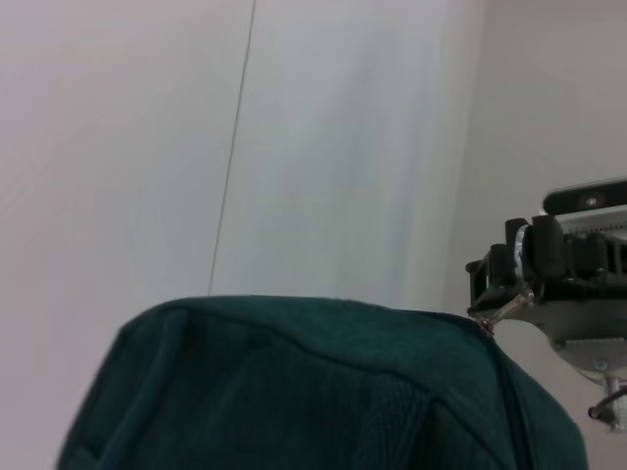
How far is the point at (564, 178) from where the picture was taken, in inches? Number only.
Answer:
57.6
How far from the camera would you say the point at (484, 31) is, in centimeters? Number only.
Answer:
155.2
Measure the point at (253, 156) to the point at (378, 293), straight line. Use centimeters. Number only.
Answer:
52.2
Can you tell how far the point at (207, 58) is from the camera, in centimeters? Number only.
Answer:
60.2
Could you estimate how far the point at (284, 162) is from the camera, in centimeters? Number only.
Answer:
76.1
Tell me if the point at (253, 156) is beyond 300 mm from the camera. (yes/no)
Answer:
yes
